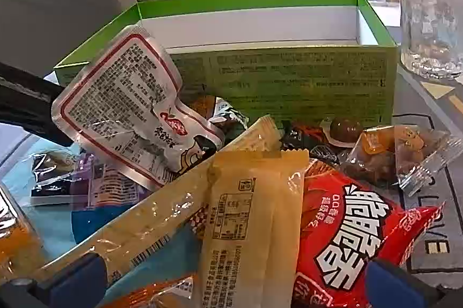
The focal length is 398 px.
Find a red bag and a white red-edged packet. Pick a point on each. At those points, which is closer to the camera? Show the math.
Red bag: at (350, 236), depth ≈ 17.7 cm
White red-edged packet: at (126, 93), depth ≈ 20.3 cm
Comparison: 17.7 < 20.3
Closer: red bag
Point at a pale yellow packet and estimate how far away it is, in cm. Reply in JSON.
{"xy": [248, 236], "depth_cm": 17.8}
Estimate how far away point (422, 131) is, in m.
0.220
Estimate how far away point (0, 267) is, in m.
0.179
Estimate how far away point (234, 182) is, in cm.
19.6
